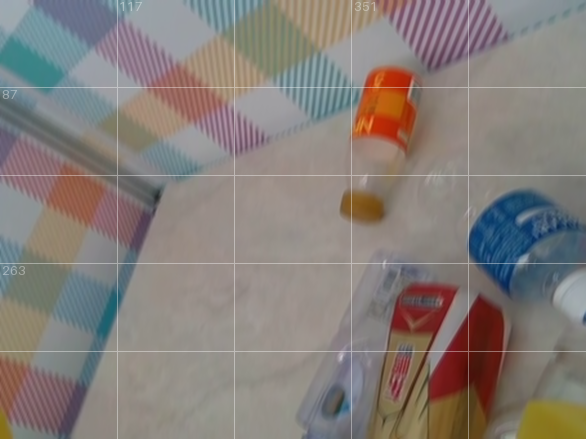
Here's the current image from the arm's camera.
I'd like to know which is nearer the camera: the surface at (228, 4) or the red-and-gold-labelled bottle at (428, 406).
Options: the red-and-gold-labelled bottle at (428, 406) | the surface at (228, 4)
the red-and-gold-labelled bottle at (428, 406)
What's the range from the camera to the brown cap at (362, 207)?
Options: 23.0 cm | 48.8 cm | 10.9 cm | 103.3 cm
48.8 cm
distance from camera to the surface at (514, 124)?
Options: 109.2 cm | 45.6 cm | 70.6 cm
45.6 cm
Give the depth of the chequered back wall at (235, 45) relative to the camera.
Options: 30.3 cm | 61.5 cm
61.5 cm
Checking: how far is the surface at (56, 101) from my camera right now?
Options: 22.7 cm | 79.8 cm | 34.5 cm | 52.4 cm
79.8 cm
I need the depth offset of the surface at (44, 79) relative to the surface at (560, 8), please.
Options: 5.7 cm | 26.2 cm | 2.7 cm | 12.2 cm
26.2 cm
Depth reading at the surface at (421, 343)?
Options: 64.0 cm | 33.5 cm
33.5 cm
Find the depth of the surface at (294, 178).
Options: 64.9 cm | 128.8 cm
64.9 cm
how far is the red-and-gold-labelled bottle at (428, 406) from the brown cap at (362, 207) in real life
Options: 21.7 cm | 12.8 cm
21.7 cm
